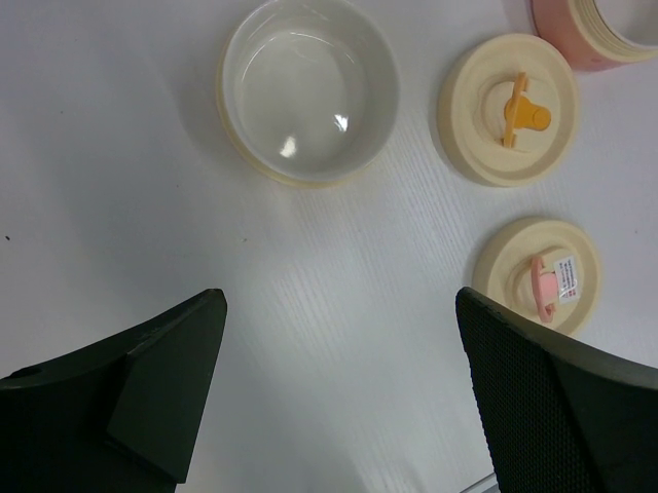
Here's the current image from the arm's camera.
(1) Compute the depth of the surface at column 75, row 86 in camera coordinates. Round it.
Solution: Roughly 25 centimetres
(2) Check the photo: how much farther is the surface at column 616, row 147 than the surface at column 112, row 257? Round it.
Solution: Roughly 8 centimetres
(3) Let me know the depth of the surface at column 223, row 290. Round it.
Solution: Roughly 29 centimetres
(4) How far is the surface at column 248, row 176 from where the picture was taken? Round it.
Solution: Roughly 29 centimetres
(5) In this picture, how far from the camera is the surface at column 212, row 135? Round it.
Solution: Roughly 28 centimetres
(6) How far is the surface at column 205, row 50 from me, looking through this camera? Round it.
Solution: Roughly 27 centimetres
